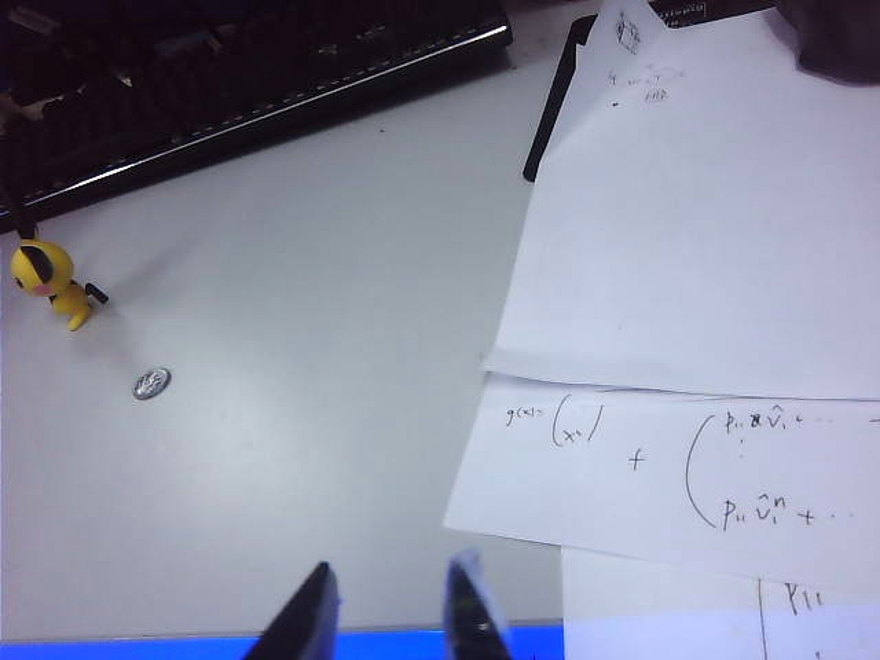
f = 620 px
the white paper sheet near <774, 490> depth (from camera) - 190 mm
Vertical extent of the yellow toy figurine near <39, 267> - 46 mm
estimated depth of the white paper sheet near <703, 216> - 287 mm
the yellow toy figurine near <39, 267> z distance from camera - 334 mm
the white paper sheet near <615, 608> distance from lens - 179 mm
